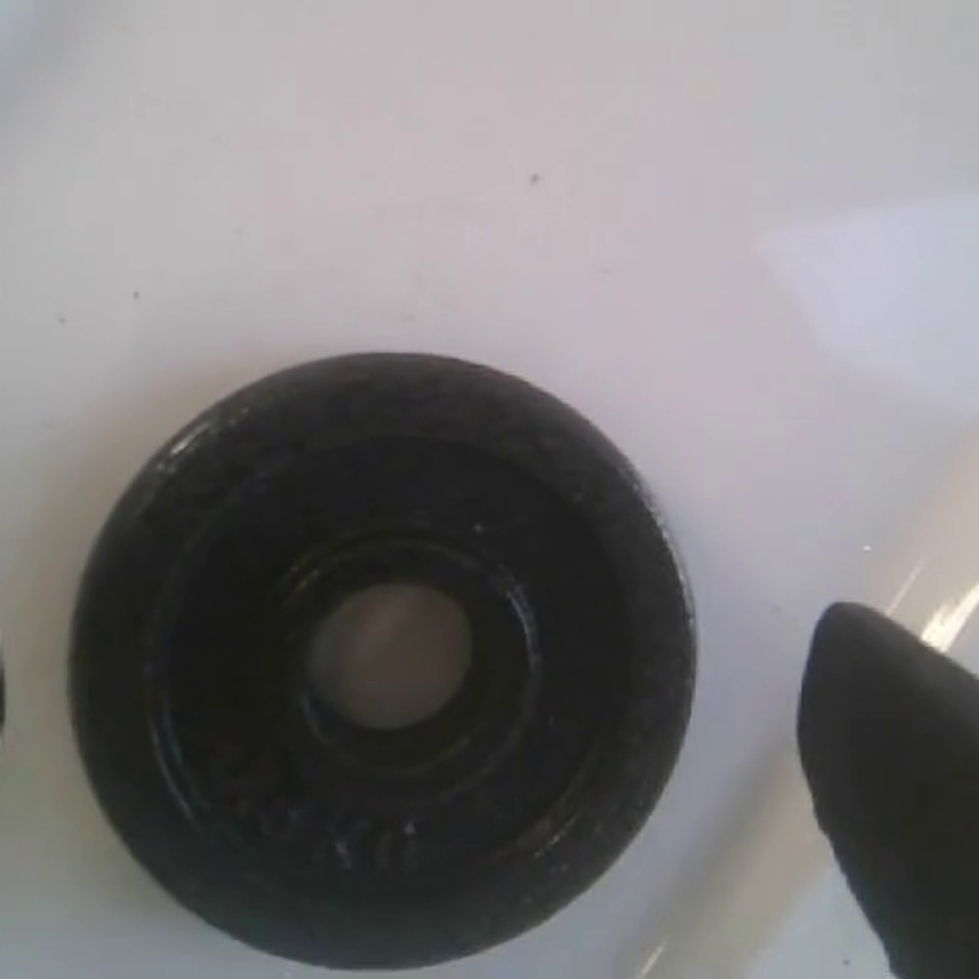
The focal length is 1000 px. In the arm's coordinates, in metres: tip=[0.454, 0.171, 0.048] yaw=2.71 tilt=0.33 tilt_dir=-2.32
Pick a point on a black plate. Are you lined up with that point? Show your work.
Black plate: at (382, 657)
Spot straight below the gripper: (396, 650)
Error right in the picture ≈ -0.003 m
Error up in the picture ≈ -0.001 m
Picture right, in the arm's axes = (cos(yaw), sin(yaw)) = (cos(2.71), sin(2.71)) = (-0.908, 0.418)
Picture up, in the arm's axes = (-sin(yaw), cos(yaw)) = (-0.418, -0.908)
Move = error right × picture right + error up × picture up = -0.003 × (-0.908, 0.418) + (-0.001) × (-0.418, -0.908) = (0.003, 0.000) m
Goal = tip + move = (0.454, 0.171) + (0.003, 0.000) = (0.457, 0.171) m
Distance to move = √(0.003² + 0.000²) = 0.003 m
Lined up (within 0.02 m)? 0.003 < 0.02, so yes
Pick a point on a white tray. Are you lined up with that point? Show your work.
White tray: at (753, 184)
Spot straight below the gripper: (396, 650)
Error right in the picture ≈ 0.054 m
Error up in the picture ≈ 0.071 m
Picture right, in the arm's axes = (cos(yaw), sin(yaw)) = (cos(2.71), sin(2.71)) = (-0.908, 0.418)
Picture up, in the arm's axes = (-sin(yaw), cos(yaw)) = (-0.418, -0.908)
Move = error right × picture right + error up × picture up = 0.054 × (-0.908, 0.418) + 0.071 × (-0.418, -0.908) = (-0.079, -0.042) m
Goal = tip + move = (0.454, 0.171) + (-0.079, -0.042) = (0.375, 0.129) m
Distance to move = √((-0.079)² + (-0.042)²) = 0.089 m
Lined up (within 0.02 m)? 0.089 ≥ 0.02, so no
